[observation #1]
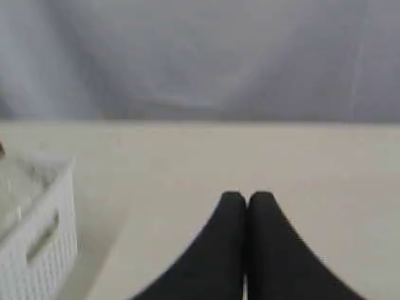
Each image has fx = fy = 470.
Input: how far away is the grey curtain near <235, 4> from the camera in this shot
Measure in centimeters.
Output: 71.7
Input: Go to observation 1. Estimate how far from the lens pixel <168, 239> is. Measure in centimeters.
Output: 46.3
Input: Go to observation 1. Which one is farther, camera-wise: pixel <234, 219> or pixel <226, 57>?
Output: pixel <226, 57>
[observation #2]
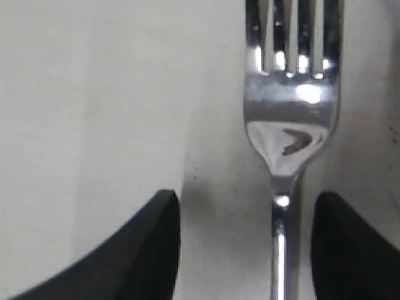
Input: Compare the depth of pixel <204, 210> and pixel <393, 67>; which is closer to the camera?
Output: pixel <393, 67>
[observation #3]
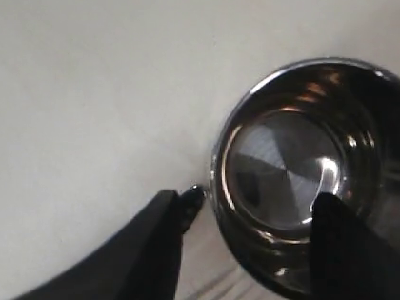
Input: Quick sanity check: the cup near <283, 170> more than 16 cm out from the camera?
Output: Yes
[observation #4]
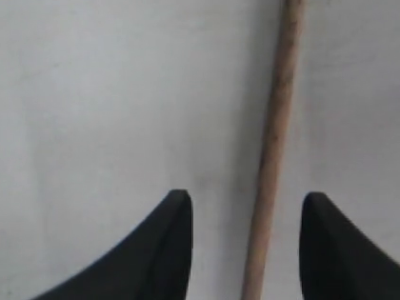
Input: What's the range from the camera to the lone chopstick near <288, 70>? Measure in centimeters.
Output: 13.9
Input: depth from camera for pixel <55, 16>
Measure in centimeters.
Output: 13.7
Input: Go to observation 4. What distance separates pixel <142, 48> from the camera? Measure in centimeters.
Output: 13.8
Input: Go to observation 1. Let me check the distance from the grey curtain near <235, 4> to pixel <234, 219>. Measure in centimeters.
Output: 66.5
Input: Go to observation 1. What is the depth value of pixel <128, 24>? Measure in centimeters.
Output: 74.2
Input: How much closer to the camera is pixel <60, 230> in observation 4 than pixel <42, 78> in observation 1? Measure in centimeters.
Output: 63.8
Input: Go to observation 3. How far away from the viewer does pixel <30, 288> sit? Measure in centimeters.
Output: 21.0
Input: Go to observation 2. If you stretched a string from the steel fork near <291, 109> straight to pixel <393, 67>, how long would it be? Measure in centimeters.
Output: 2.8
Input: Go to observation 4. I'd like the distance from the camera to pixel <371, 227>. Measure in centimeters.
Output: 15.1
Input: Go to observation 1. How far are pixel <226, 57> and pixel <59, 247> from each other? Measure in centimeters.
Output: 44.3
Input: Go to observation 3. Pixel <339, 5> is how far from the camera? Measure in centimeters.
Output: 21.1
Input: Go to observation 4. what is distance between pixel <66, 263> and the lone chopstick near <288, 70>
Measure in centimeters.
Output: 9.2
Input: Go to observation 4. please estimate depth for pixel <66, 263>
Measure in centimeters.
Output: 15.6
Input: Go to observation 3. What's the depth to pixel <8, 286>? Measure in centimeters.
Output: 21.1
